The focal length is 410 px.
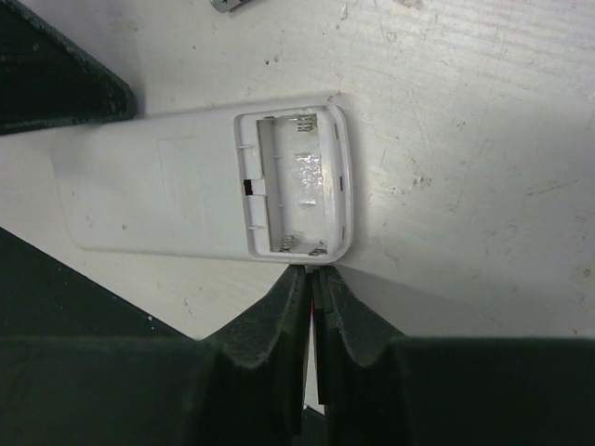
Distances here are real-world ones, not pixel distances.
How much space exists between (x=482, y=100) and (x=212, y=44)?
9.7 centimetres

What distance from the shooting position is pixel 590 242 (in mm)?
109

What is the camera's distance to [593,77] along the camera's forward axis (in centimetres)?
10.0

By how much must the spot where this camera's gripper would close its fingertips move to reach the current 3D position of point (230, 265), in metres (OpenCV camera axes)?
(-0.033, 0.000, 0.022)

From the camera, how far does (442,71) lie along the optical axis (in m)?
0.12

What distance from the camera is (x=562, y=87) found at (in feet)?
0.34

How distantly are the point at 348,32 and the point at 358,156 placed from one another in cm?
3.9

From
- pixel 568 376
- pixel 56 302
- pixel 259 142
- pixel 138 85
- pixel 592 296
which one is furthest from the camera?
pixel 56 302

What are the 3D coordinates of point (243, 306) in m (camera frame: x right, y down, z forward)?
(-0.023, 0.035, 0.174)

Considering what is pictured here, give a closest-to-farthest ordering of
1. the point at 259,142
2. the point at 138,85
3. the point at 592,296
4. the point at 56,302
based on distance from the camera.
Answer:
1. the point at 592,296
2. the point at 259,142
3. the point at 138,85
4. the point at 56,302

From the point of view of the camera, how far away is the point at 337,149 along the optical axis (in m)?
0.13

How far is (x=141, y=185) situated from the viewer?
0.17 metres

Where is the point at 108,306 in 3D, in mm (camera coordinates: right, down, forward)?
(-98, 43, 215)

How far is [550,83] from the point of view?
10.5cm

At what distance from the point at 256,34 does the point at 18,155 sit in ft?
0.52

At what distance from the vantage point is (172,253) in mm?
168

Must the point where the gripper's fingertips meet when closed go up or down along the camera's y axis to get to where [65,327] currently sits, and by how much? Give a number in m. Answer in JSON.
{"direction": "down", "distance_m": 0.042}

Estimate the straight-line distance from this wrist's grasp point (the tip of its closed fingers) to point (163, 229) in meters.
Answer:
0.06

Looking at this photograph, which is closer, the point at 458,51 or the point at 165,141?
the point at 458,51

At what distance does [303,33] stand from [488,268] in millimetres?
97

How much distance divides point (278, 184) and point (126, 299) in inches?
4.41

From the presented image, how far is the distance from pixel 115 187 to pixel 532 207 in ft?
0.52

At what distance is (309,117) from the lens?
135mm

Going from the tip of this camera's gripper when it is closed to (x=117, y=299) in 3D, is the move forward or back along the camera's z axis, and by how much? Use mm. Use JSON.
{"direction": "forward", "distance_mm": 61}

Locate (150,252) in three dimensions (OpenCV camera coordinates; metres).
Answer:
(-0.062, 0.012, 0.175)

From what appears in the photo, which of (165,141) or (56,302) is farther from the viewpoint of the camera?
(56,302)

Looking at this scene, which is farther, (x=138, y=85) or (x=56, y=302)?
(x=56, y=302)
